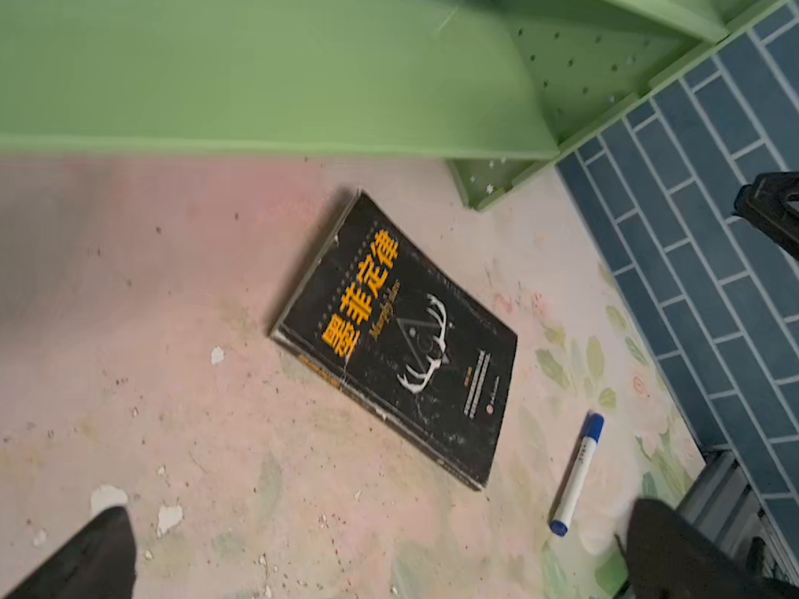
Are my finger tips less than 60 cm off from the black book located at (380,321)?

Yep.

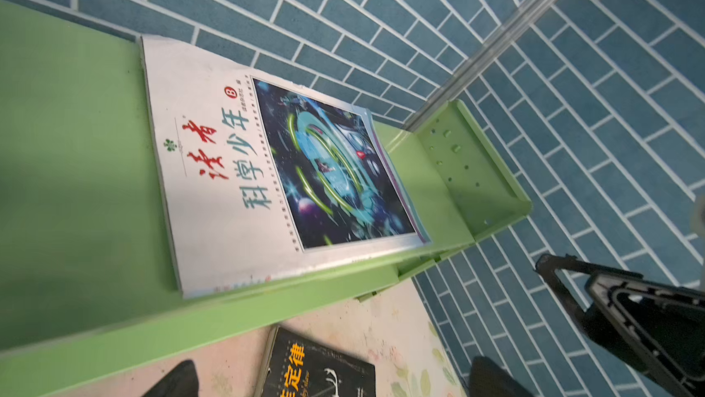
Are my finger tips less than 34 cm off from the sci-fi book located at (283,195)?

Yep.

